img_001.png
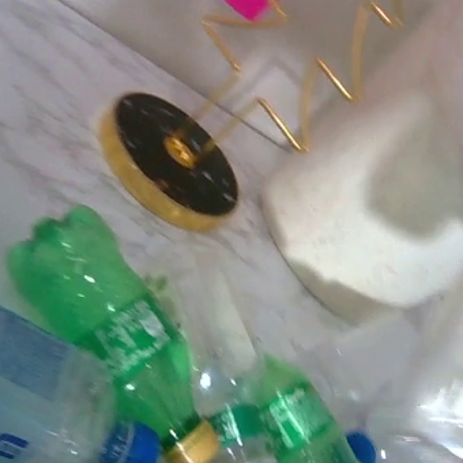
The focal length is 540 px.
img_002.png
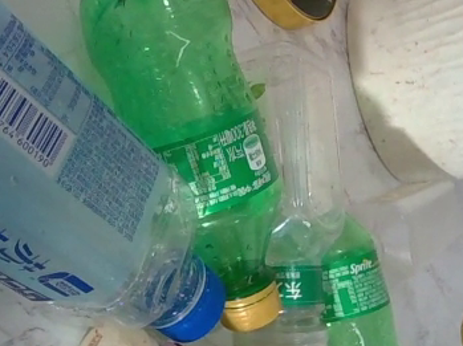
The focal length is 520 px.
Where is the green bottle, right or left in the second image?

left

